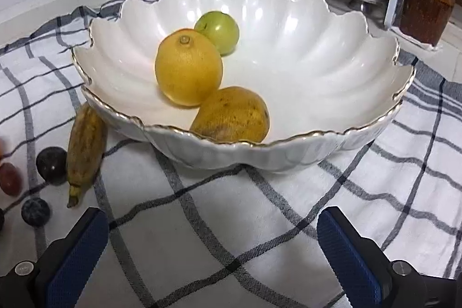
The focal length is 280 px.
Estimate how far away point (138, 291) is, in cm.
13.2
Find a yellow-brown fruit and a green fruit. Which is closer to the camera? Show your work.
Yellow-brown fruit: pixel (231, 114), depth ≈ 16.0 cm
Green fruit: pixel (217, 31), depth ≈ 26.9 cm
Compare the depths: 16.0 < 26.9
Closer to the camera: yellow-brown fruit
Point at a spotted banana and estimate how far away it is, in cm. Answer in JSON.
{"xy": [86, 150], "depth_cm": 17.6}
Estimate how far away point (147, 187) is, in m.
0.18
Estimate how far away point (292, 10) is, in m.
0.31
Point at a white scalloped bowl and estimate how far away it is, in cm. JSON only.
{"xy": [321, 55], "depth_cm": 28.6}
